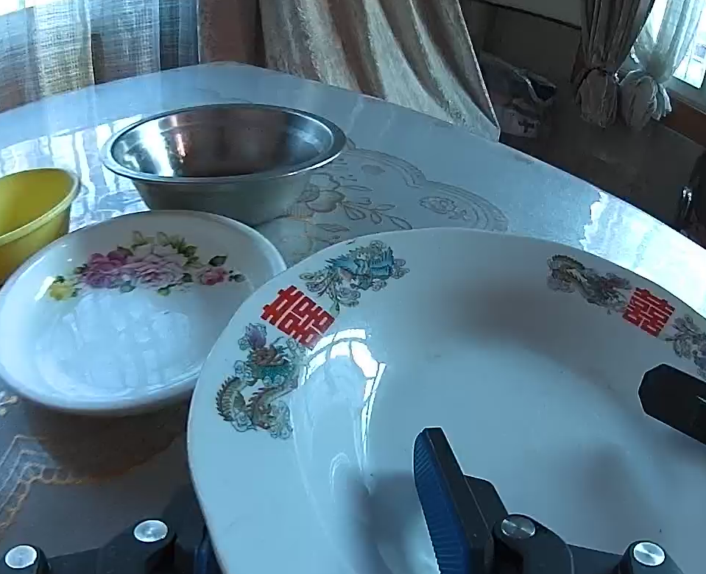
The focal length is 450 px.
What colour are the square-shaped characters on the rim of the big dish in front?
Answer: Bright red
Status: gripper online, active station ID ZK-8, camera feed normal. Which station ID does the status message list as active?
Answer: The active station ID is ZK-8.
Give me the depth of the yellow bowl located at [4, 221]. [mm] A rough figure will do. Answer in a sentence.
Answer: It's roughly 265 millimetres from the lens.
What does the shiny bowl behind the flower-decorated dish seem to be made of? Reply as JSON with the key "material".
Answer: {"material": "metal"}
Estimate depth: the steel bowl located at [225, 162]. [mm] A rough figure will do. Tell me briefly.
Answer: Roughly 347 millimetres from the viewpoint.
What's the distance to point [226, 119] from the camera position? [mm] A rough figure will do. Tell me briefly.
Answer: Depth: 345 millimetres.
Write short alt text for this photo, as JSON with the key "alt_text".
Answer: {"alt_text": "Decorated dishes and bowls on a table in a curtained room, with black gripper parts in the foreground"}
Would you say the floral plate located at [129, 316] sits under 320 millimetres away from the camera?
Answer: yes
